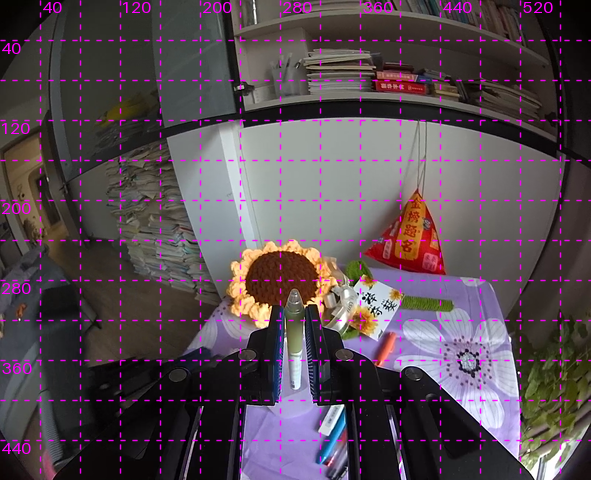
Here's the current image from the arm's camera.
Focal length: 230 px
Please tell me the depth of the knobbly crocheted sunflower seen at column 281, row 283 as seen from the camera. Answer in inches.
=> Approx. 14.9 inches
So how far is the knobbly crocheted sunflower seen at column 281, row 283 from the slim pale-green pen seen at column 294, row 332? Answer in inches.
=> Approx. 9.9 inches
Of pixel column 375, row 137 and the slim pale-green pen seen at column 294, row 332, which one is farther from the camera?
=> Pixel column 375, row 137
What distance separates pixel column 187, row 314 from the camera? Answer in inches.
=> Approx. 43.9 inches
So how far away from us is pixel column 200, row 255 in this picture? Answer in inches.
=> Approx. 40.7 inches
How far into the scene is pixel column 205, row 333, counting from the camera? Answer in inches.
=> Approx. 15.2 inches
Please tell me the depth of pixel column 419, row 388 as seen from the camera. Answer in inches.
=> Approx. 2.3 inches
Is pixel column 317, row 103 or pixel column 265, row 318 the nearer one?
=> Pixel column 265, row 318
